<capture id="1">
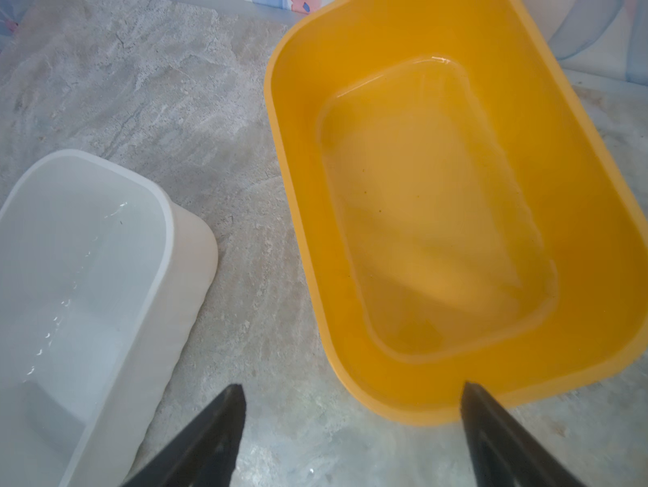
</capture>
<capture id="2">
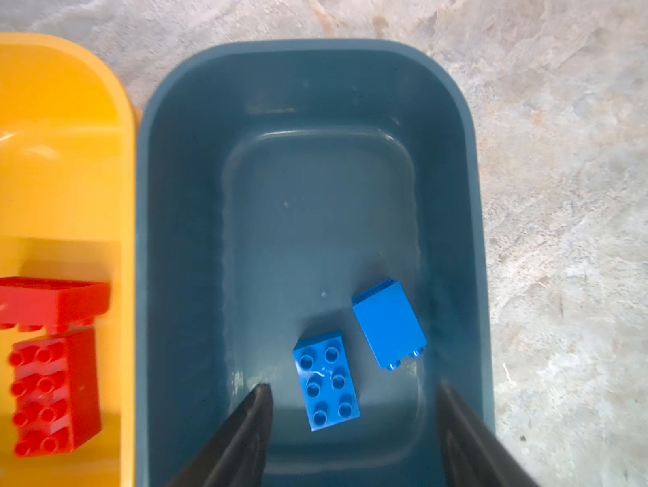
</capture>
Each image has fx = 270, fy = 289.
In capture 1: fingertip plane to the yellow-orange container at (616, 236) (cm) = 6.0
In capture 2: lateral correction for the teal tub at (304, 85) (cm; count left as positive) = 2.6
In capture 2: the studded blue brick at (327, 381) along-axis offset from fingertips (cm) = 5.4
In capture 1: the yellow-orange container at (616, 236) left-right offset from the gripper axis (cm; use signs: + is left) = -13.3
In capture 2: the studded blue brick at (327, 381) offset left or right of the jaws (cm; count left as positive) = 1.6
